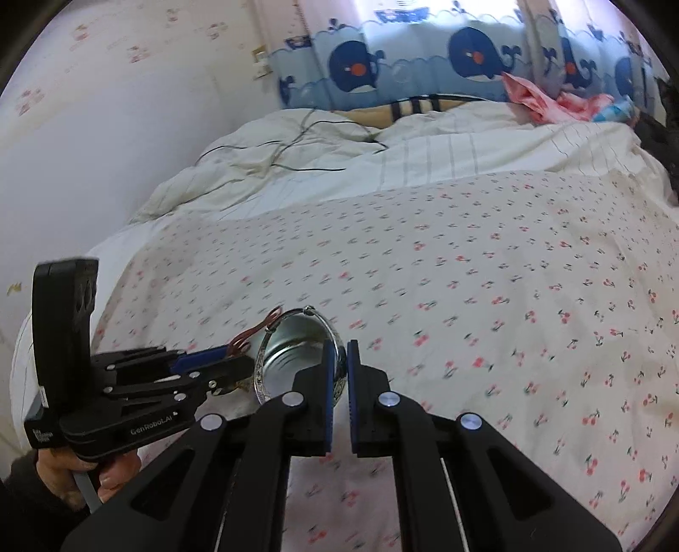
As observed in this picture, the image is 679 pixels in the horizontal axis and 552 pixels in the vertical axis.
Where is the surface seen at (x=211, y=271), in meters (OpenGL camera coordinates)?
(-0.242, 0.026, -0.449)

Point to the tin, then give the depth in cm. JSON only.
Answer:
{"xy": [296, 340], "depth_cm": 16.6}

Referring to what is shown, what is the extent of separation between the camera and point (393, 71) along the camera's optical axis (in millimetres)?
716

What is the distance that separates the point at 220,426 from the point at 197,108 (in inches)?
48.78

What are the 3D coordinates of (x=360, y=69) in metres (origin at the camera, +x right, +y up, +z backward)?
(0.077, 0.815, -0.735)

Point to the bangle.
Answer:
(258, 382)

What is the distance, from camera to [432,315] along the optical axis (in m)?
0.26

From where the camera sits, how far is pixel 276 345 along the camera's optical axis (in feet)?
0.54

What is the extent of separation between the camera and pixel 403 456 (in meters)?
0.05

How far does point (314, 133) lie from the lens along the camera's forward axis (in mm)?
842

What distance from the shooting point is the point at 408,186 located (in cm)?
52.3

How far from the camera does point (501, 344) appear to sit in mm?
198

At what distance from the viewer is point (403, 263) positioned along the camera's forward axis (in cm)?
33.3

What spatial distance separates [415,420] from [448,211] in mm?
378

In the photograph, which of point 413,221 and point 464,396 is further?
point 413,221

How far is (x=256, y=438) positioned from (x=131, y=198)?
93.9 cm

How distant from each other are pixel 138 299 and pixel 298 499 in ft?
1.50

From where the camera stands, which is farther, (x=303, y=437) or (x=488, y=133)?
(x=488, y=133)

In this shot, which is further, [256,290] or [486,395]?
[256,290]
